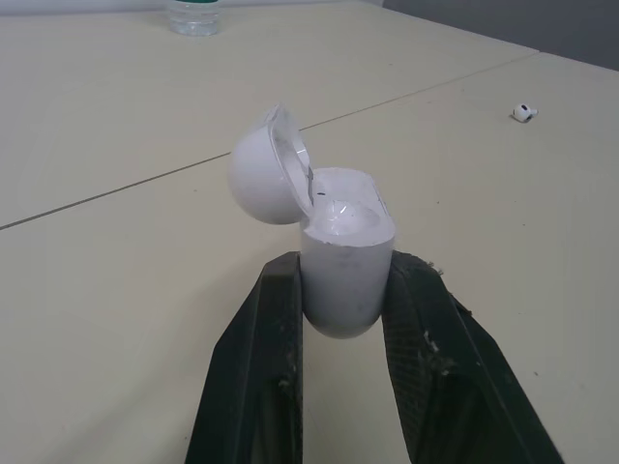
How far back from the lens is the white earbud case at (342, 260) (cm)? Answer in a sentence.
The white earbud case at (342, 260) appears at a camera distance of 7.7 centimetres.
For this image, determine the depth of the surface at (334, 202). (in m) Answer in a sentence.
The surface at (334, 202) appears at a camera distance of 0.082 metres.
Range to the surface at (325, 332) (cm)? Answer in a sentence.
Relative to the camera, the surface at (325, 332) sits at a depth of 8.8 centimetres.
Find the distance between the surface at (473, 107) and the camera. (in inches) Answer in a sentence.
From the lens, the surface at (473, 107) is about 14.7 inches away.
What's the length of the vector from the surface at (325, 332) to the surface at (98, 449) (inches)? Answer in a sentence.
The direct distance between the surface at (325, 332) and the surface at (98, 449) works out to 3.2 inches.
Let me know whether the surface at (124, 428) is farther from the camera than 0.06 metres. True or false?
True
